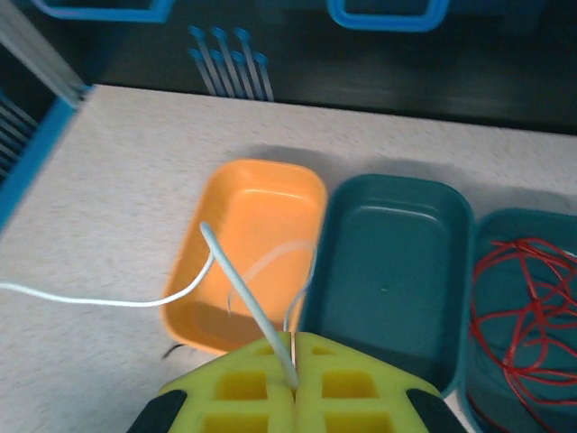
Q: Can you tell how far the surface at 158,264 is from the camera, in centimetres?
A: 50.4 cm
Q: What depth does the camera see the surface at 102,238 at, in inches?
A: 21.2 in
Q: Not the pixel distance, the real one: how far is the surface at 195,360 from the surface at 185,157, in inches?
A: 12.4 in
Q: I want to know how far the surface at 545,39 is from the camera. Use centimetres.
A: 38.9 cm
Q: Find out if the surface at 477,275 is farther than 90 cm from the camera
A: no
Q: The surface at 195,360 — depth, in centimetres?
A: 44.0 cm
